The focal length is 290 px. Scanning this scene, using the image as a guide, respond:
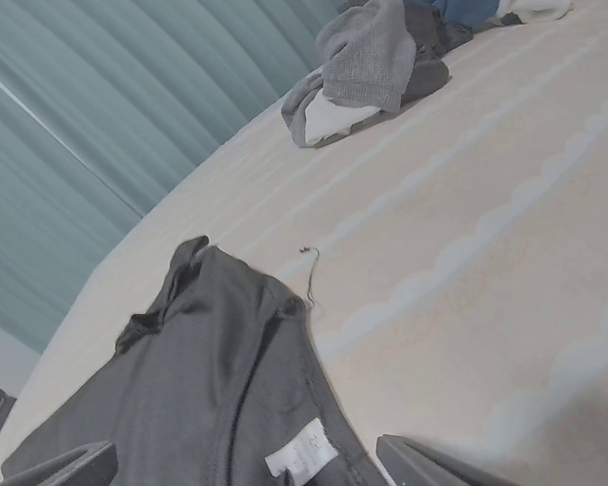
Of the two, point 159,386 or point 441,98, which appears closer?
point 159,386

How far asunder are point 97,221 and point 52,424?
1515 mm

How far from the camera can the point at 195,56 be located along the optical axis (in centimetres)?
126.1

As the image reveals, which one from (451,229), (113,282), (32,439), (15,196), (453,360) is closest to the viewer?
(453,360)

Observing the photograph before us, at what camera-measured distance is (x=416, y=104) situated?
0.31 metres

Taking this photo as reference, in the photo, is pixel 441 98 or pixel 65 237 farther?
pixel 65 237

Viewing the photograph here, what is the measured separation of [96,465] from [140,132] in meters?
1.63

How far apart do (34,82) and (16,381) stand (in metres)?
2.12

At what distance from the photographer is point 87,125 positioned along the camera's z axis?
121.0 cm

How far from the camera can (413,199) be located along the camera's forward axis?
0.644 ft

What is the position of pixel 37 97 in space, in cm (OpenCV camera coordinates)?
(-130.0, -84.9, 103.9)

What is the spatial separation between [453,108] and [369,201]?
0.454ft

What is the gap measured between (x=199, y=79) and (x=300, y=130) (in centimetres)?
124.2

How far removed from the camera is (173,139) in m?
1.40

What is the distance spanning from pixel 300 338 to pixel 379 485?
0.286 ft

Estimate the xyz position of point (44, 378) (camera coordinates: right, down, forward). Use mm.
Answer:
(-627, 311, 464)

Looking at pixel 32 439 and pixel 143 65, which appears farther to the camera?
pixel 143 65

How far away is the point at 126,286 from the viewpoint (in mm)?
491

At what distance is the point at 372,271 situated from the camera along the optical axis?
169 mm

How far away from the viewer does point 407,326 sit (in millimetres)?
131

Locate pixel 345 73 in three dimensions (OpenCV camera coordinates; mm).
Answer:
(51, -183, 302)

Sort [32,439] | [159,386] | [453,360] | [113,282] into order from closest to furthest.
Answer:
[453,360] < [159,386] < [32,439] < [113,282]

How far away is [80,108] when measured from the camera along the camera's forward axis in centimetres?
115.8
